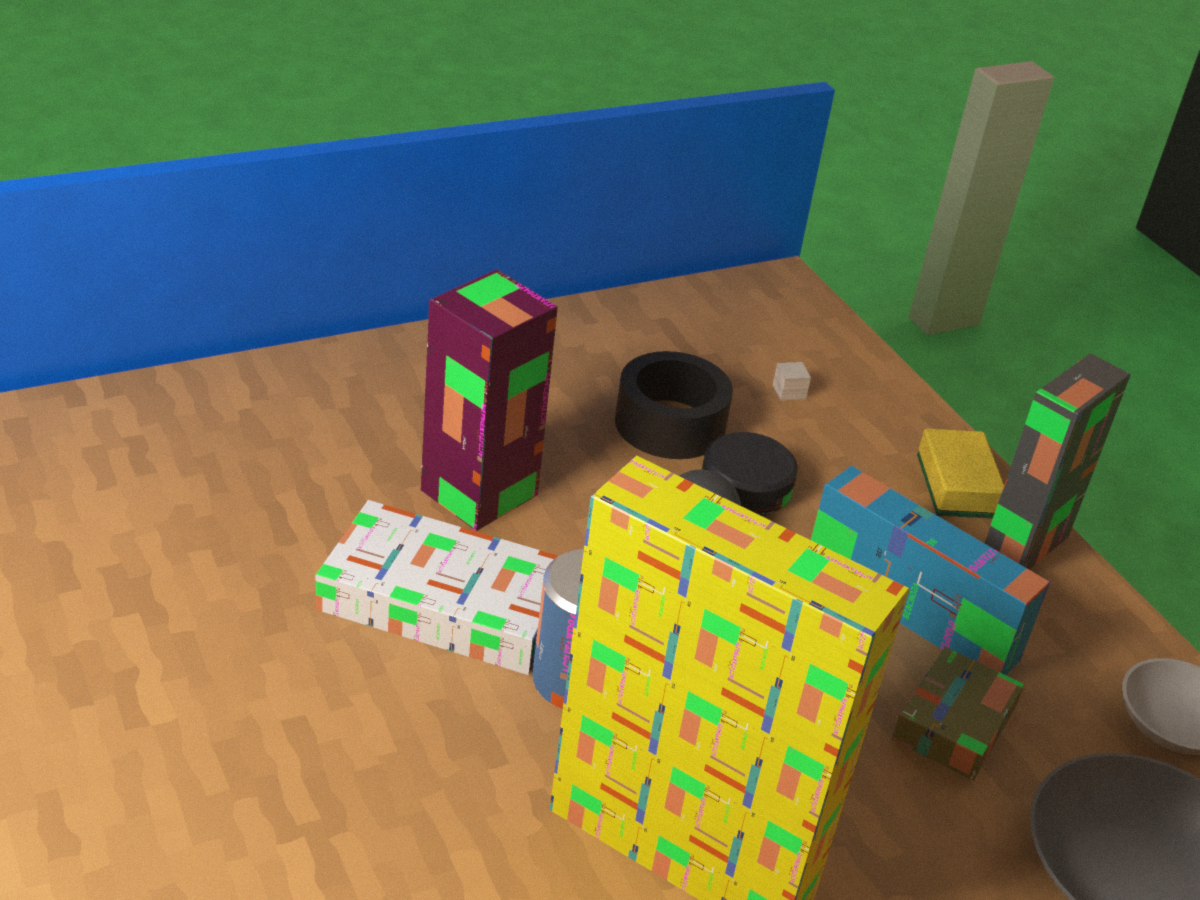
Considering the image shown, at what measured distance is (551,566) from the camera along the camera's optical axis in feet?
3.862

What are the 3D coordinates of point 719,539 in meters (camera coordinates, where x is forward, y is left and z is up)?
(0.937, -0.071, -0.053)

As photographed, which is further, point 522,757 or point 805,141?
point 805,141

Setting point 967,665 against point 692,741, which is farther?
point 967,665

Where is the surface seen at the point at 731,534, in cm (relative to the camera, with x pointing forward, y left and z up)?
(94.1, -7.8, -5.0)

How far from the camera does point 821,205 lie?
3223mm

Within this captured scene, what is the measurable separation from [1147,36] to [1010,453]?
199.0 cm

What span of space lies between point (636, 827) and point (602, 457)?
17.78 inches

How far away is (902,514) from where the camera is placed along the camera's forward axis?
1300mm

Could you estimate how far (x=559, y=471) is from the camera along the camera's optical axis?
4.727 feet

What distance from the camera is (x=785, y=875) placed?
1026mm

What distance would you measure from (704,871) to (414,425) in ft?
1.837

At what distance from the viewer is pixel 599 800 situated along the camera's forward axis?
3.604 ft

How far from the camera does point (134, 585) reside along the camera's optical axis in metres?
1.271

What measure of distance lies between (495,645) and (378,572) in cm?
11.2

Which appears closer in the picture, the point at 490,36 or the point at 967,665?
the point at 967,665

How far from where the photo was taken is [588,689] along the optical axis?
104.6cm

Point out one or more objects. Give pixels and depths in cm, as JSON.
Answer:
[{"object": "box", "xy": [958, 712], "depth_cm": 121.6}]
